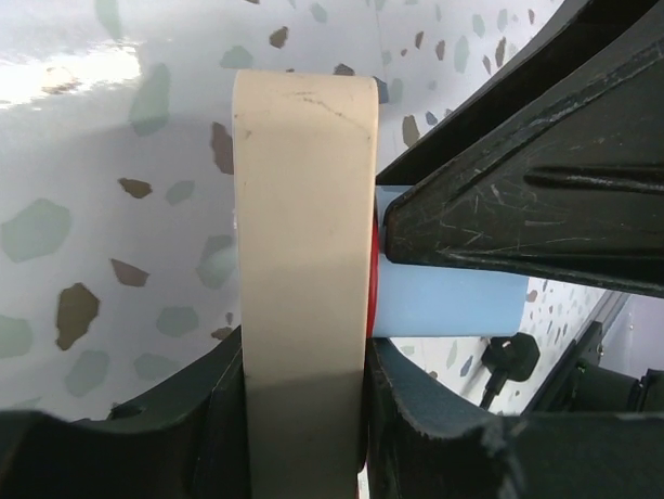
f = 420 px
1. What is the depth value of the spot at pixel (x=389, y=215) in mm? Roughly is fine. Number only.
100
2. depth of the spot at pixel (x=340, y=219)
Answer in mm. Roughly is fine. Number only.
87
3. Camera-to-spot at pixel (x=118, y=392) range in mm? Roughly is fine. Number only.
142
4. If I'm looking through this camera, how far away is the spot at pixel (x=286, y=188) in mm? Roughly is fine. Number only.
84
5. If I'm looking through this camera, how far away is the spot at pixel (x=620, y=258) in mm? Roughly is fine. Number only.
95
